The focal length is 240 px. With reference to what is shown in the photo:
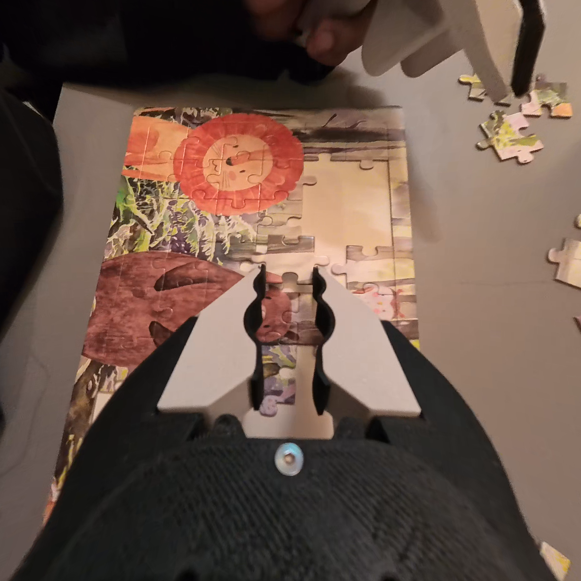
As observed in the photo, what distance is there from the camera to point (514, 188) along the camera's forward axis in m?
0.172

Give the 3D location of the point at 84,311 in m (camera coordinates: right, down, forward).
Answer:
(-0.141, 0.015, 0.167)

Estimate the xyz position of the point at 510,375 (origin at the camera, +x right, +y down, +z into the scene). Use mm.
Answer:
(131, 51, 145)

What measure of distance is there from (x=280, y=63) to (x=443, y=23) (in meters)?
0.134

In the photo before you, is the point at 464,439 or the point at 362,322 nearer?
the point at 464,439

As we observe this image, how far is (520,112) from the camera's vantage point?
18.4cm

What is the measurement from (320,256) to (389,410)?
11.8 centimetres

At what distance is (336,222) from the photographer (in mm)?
174

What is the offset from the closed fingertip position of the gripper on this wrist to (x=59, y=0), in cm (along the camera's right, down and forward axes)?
(-16.8, -19.6, 2.5)

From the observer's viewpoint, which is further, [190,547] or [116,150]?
[116,150]

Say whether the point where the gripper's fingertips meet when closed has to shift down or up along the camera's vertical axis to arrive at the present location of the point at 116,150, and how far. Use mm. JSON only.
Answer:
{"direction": "up", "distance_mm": 97}

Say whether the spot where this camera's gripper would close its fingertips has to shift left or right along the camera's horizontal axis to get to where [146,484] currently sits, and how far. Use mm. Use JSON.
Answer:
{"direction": "left", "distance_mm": 27}

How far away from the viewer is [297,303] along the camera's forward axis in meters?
0.161

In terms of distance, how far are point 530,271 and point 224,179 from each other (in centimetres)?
22.0

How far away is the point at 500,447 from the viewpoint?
0.450ft

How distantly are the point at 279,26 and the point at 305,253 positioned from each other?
0.519 ft

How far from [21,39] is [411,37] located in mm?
303

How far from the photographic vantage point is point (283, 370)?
15.2 centimetres

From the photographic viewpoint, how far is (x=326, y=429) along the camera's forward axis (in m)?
0.143

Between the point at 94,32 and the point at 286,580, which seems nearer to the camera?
the point at 286,580

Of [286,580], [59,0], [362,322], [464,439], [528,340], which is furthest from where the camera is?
[59,0]

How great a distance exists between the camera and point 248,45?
18.1cm

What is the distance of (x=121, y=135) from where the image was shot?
198mm

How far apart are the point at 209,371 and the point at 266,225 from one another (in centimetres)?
12.4

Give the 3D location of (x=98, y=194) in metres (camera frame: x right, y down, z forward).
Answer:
(-0.147, -0.074, 0.187)

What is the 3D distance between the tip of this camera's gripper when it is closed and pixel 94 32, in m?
0.234

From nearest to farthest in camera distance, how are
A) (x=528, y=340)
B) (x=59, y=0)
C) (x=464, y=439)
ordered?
1. (x=464, y=439)
2. (x=528, y=340)
3. (x=59, y=0)
